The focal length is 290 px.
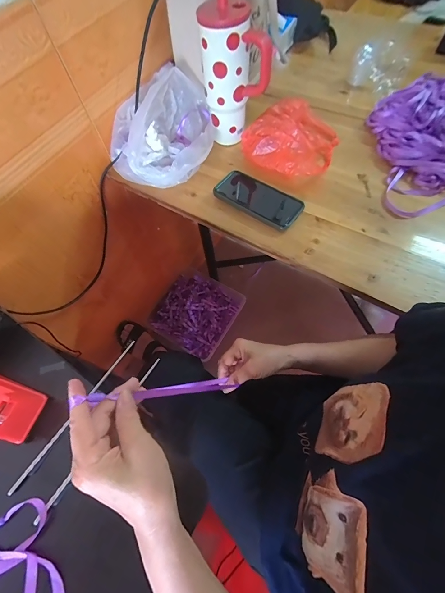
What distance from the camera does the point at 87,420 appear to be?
10.01 inches

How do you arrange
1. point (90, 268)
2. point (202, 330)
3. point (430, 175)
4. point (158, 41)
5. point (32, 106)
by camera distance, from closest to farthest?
point (32, 106), point (430, 175), point (158, 41), point (90, 268), point (202, 330)

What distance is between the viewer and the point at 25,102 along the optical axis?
435 millimetres

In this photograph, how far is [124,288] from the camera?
90.2cm

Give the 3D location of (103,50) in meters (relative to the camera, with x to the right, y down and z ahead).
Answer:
(-0.218, -0.448, 0.505)

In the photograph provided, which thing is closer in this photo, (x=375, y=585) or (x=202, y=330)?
(x=375, y=585)

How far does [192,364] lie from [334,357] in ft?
1.12

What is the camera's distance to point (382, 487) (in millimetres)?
238

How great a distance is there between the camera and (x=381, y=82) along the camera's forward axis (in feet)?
2.07

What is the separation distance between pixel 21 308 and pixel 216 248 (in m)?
0.66

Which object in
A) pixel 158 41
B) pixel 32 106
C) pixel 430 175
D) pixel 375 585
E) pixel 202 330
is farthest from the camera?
pixel 202 330

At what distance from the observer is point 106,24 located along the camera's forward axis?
1.916 ft

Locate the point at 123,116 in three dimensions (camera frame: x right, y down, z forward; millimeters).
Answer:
(-207, -377, 584)

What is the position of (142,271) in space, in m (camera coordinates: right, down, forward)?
(-0.262, -0.082, 0.930)

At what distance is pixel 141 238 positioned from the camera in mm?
872

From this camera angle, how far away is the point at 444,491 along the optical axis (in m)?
0.20

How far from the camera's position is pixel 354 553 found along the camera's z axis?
239 millimetres

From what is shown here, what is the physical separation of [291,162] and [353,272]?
244 millimetres

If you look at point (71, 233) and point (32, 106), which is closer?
point (32, 106)

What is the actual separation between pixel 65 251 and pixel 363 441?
65.2cm

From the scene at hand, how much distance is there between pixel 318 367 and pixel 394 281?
7.19 inches

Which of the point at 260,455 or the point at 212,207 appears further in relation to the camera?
the point at 212,207

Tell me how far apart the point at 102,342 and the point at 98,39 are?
766 millimetres
